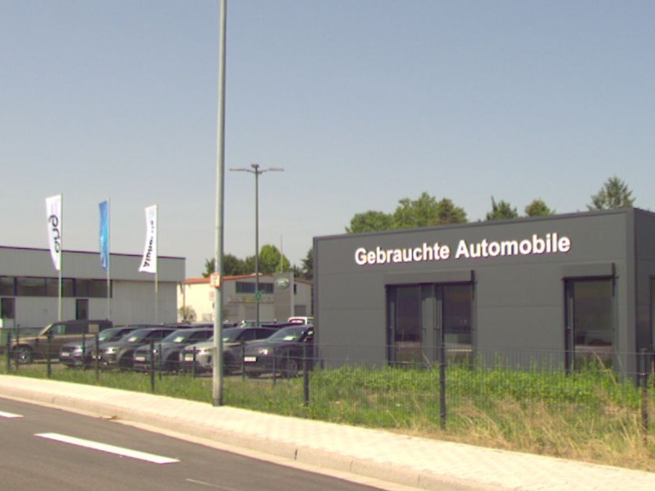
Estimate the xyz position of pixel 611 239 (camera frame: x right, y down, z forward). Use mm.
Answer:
(6344, -113, 18982)

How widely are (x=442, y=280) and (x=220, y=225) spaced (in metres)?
9.16

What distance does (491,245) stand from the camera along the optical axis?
21.0m

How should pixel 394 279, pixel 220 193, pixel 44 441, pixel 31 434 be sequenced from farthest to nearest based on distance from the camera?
pixel 394 279
pixel 220 193
pixel 31 434
pixel 44 441

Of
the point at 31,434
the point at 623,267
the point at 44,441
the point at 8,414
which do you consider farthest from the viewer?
the point at 623,267

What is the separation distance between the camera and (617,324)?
18.7m

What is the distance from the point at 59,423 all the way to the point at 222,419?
3.06 meters

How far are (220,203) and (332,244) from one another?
423 inches

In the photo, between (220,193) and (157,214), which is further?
(157,214)

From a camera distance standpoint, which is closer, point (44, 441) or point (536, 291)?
point (44, 441)

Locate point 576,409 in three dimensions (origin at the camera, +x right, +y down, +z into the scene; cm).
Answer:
(524, 335, 1767)

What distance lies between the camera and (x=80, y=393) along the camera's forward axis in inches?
734

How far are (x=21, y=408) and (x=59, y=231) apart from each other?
27335 mm

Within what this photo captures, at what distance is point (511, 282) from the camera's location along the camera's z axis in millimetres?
20513

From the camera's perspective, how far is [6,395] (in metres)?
18.4

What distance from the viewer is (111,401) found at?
16.4 meters

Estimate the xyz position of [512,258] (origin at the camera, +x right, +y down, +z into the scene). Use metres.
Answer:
(4.50, 0.32, 20.65)

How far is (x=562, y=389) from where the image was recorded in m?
18.2

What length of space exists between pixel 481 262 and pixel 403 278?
2.38m

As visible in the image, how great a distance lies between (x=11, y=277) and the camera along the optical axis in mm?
64396

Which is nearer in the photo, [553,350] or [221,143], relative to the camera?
[221,143]

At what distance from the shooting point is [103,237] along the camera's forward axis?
4559 centimetres

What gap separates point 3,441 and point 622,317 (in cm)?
1642
